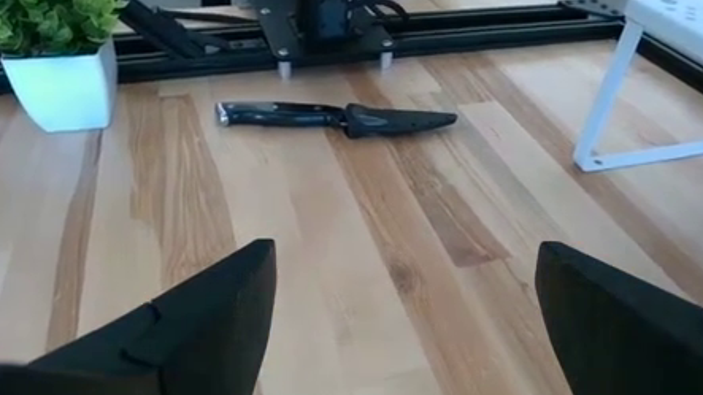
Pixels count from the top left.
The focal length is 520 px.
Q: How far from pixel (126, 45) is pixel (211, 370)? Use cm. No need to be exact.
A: 50cm
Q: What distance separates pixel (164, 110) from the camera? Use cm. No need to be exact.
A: 45cm
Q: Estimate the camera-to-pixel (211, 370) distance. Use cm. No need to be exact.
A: 7cm
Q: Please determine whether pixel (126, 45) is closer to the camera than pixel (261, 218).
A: No
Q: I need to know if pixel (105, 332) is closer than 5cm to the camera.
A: No
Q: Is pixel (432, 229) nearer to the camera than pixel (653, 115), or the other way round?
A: Pixel (432, 229)
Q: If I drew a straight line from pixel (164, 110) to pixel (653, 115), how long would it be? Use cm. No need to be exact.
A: 45cm
